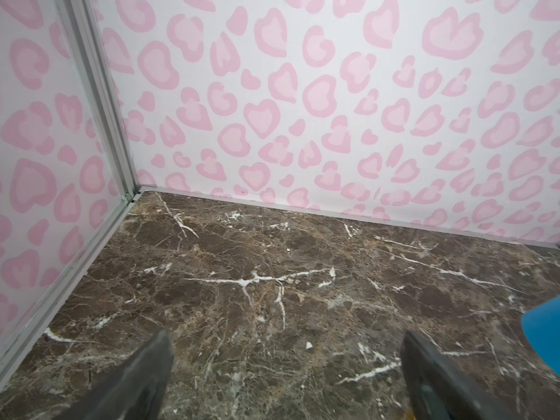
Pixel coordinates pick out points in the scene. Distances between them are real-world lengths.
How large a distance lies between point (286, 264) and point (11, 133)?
0.440m

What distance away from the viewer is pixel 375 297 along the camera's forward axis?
43.4 cm

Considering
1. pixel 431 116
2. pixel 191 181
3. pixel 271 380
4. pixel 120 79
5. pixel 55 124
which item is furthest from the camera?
pixel 191 181

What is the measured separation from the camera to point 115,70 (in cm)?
43.0

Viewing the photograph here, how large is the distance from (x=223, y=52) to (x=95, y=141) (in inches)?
11.61

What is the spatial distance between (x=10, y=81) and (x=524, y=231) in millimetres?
1114

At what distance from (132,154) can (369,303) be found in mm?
576

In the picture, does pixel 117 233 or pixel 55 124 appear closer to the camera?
pixel 55 124

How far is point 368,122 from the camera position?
47.9 centimetres

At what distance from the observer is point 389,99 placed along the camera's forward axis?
0.452 metres

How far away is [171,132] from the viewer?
50.1 centimetres

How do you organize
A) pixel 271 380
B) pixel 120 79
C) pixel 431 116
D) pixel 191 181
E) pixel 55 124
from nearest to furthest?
pixel 271 380, pixel 55 124, pixel 120 79, pixel 431 116, pixel 191 181

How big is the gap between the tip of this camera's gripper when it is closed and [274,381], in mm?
280

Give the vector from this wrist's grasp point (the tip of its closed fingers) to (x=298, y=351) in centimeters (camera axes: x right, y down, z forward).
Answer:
(2.6, 14.7, 25.5)

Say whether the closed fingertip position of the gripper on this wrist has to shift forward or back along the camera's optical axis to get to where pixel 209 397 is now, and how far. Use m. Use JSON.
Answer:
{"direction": "forward", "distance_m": 0.202}

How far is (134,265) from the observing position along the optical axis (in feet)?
1.347

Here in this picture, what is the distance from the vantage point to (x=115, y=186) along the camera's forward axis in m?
0.536

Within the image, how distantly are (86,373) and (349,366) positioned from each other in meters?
0.348

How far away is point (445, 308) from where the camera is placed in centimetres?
43.9

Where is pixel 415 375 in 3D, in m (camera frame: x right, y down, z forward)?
(0.050, 0.057, 0.085)

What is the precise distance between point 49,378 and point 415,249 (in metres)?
0.654

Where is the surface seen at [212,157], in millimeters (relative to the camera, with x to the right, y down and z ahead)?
(-151, -111, 533)

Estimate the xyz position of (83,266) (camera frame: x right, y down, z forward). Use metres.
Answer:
(-0.325, 0.088, 0.398)

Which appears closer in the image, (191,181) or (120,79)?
(120,79)

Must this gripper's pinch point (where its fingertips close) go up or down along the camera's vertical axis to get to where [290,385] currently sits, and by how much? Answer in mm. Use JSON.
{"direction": "down", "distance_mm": 172}

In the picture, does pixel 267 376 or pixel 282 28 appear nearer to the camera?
pixel 267 376

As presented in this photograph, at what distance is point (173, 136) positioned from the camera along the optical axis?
0.505 m
